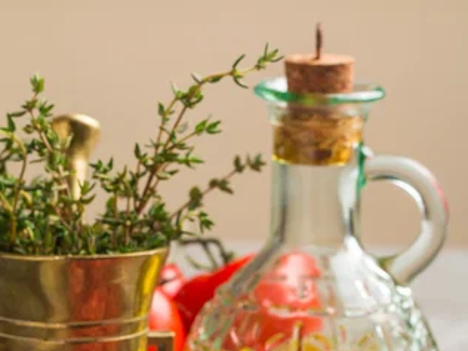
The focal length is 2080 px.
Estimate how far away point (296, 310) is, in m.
0.985
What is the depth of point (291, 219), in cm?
99.2
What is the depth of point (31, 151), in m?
0.923
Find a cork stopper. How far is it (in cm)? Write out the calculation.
Location: (320, 71)
Opposite edges: (285, 68), (353, 73)
Size in pixels = sqrt((353 - 285)**2 + (73 - 68)**2) = 68 px
Real size ~ 3.2 cm
Depth = focal length * real size / size in pixels = 2080 * 3.2 / 68 = 97.9 cm
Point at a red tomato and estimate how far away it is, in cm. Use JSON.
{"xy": [166, 323], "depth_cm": 111.2}
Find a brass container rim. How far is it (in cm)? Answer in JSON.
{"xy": [62, 256], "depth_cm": 91.0}
